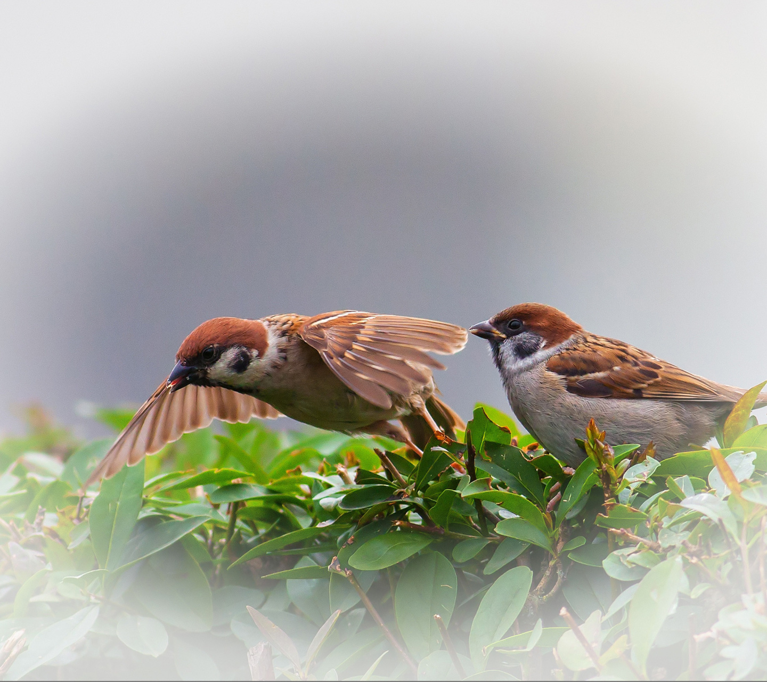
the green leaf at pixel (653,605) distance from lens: 32.3 cm.
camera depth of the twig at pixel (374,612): 39.5 cm.
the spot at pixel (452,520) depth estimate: 40.8 cm.
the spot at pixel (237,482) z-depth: 47.8 cm.
